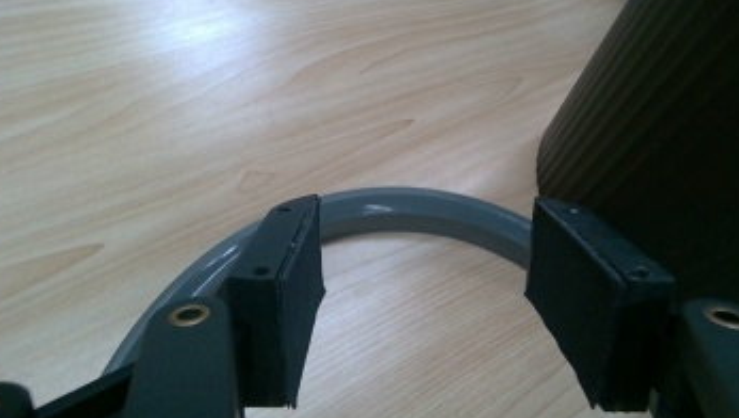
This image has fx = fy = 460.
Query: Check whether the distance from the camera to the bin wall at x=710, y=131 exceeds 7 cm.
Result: yes
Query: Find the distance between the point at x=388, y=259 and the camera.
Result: approx. 22.8 cm
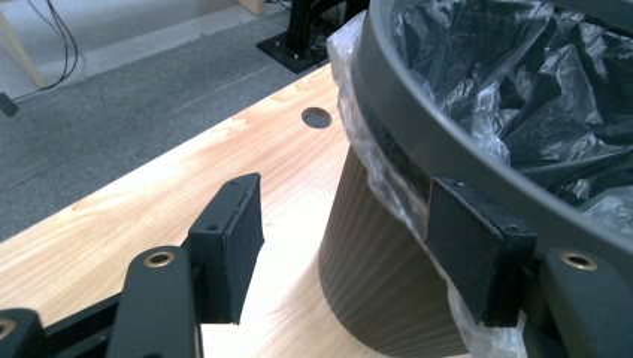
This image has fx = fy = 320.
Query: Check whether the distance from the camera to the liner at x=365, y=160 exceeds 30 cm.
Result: no
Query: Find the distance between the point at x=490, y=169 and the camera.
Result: approx. 10.7 cm
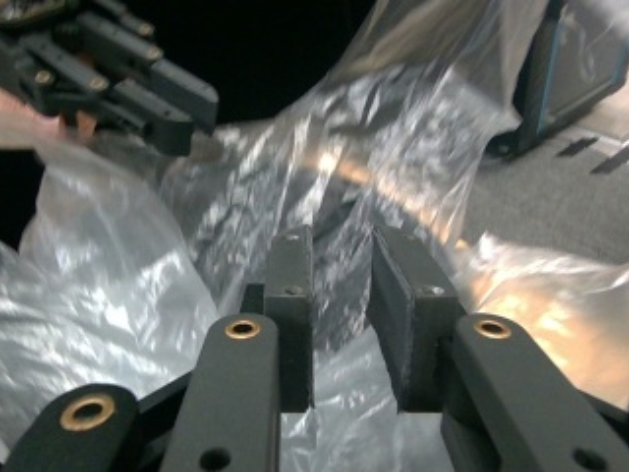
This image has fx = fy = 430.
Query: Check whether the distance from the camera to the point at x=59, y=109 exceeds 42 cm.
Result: no
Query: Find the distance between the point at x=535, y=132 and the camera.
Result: approx. 155.7 cm
